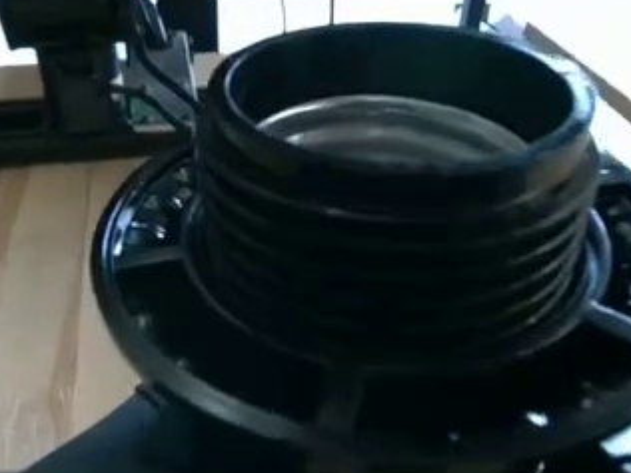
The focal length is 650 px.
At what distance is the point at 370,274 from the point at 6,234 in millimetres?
386

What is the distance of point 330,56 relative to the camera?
88mm

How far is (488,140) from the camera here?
8.5cm

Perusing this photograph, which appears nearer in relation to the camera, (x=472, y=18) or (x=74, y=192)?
(x=74, y=192)

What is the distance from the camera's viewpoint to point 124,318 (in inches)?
2.75

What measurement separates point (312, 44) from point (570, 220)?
0.134ft

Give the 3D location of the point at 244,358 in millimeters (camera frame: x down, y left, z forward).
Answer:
(13, 7, 69)

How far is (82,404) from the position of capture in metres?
0.30

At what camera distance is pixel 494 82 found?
3.38 inches

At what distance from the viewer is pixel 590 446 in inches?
2.41

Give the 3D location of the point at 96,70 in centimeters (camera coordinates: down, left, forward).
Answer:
(-11.3, 14.9, 43.6)

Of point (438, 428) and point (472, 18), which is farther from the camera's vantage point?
point (472, 18)

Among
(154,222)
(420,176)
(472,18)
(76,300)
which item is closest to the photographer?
(420,176)

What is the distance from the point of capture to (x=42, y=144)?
0.45m

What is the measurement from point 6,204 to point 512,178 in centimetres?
42.1

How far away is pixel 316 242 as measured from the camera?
2.50 inches

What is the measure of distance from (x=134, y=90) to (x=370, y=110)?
409mm

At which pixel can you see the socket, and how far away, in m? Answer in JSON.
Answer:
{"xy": [392, 190], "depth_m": 0.061}
